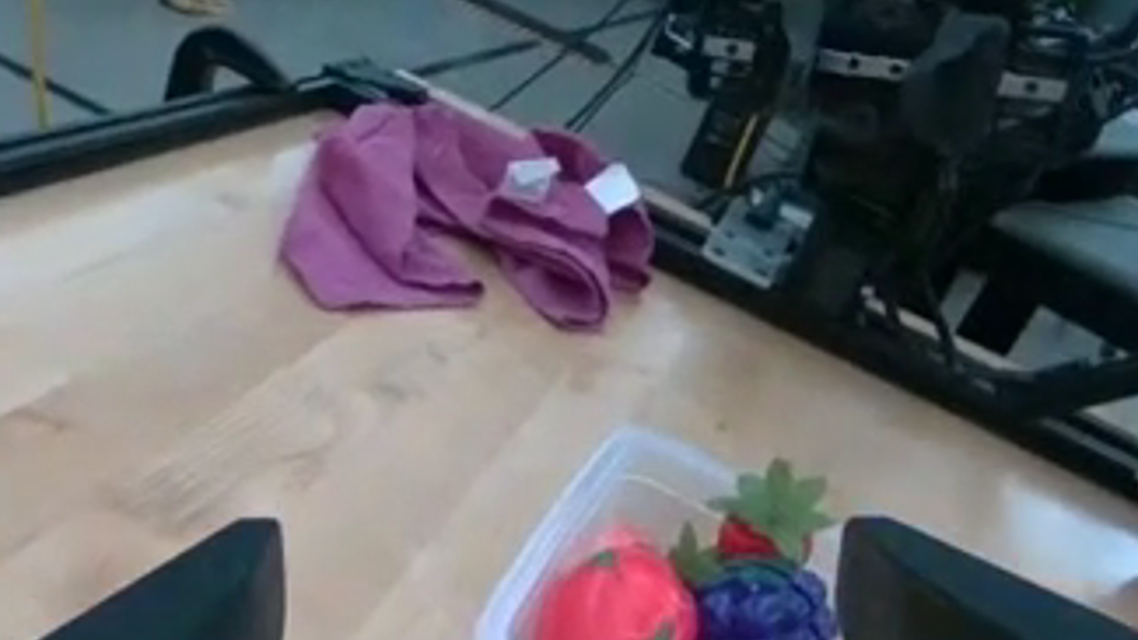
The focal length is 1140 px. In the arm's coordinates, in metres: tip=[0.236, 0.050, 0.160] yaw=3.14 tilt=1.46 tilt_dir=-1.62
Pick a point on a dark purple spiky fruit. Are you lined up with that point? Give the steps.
Dark purple spiky fruit: at (765, 603)
Going straight down, the gripper lands: below the picture
Gap right in the picture ≈ 0.128 m
Gap up in the picture ≈ 0.192 m
Picture right, in the arm's axes = (cos(yaw), sin(yaw)) = (cos(3.14), sin(3.14)) = (-1.000, 0.002)
Picture up, in the arm's axes = (-sin(yaw), cos(yaw)) = (-0.002, -1.000)
Move = gap right × picture right + gap up × picture up = 0.128 × (-1.000, 0.002) + 0.192 × (-0.002, -1.000) = (-0.128, -0.192) m
New position = tip + move = (0.236, 0.050) + (-0.128, -0.192) = (0.108, -0.142) m
Length of the move = √((-0.128)² + (-0.192)²) = 0.231 m
Lined up (within 0.02 m)? 0.231 ≥ 0.02, so no
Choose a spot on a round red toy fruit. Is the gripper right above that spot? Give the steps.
Round red toy fruit: at (618, 620)
Going straight down, the gripper lands: below the picture
Gap right in the picture ≈ 0.082 m
Gap up in the picture ≈ 0.176 m
Picture right, in the arm's axes = (cos(yaw), sin(yaw)) = (cos(3.14), sin(3.14)) = (-1.000, 0.002)
Picture up, in the arm's axes = (-sin(yaw), cos(yaw)) = (-0.002, -1.000)
Move = gap right × picture right + gap up × picture up = 0.082 × (-1.000, 0.002) + 0.176 × (-0.002, -1.000) = (-0.082, -0.176) m
New position = tip + move = (0.236, 0.050) + (-0.082, -0.176) = (0.154, -0.126) m
Length of the move = √((-0.082)² + (-0.176)²) = 0.194 m
Lined up (within 0.02 m)? 0.194 ≥ 0.02, so no
